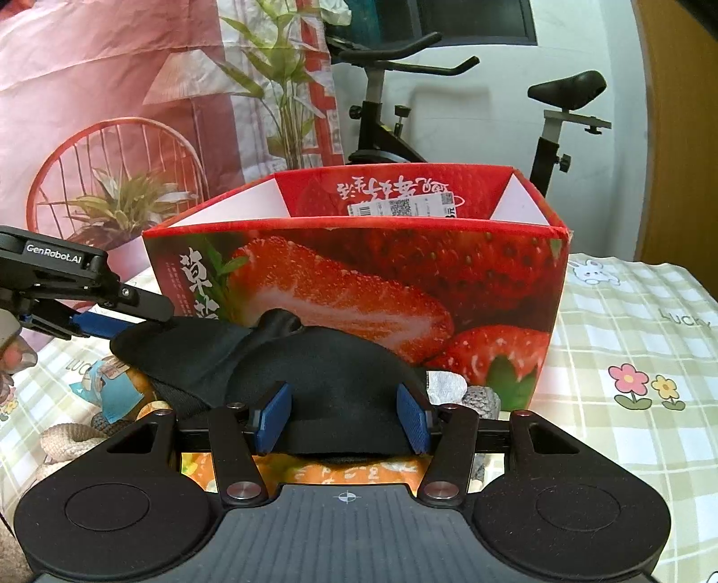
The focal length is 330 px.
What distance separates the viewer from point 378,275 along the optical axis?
0.603 feet

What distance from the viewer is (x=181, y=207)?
647 mm

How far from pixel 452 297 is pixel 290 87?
0.886 metres

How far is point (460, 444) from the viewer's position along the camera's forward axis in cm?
7.5

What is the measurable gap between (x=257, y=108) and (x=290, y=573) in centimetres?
90.8

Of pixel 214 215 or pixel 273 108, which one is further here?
pixel 273 108

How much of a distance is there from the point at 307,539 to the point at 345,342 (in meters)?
0.104

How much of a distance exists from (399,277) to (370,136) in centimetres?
104.7

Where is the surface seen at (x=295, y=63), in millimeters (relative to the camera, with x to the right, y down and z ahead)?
(-137, -715, 752)

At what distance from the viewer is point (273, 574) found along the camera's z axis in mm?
37

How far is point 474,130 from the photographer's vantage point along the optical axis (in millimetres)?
1061

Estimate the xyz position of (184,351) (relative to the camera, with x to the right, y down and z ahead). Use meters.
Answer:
(-0.098, 0.023, 0.190)

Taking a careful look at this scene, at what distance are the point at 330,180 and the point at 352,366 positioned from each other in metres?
0.319

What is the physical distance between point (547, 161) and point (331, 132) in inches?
26.07

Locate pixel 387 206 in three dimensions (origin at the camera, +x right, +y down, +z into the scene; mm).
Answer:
(52, -128, 385)

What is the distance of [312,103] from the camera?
851 mm

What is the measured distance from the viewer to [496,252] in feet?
0.500

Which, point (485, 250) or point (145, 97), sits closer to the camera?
point (485, 250)

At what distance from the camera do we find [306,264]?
198 millimetres

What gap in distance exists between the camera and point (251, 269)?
0.216 m

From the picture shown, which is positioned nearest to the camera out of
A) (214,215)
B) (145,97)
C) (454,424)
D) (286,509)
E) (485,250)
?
(286,509)

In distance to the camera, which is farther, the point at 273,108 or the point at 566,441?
the point at 273,108

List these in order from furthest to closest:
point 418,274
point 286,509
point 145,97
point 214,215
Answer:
point 145,97 > point 214,215 > point 418,274 > point 286,509
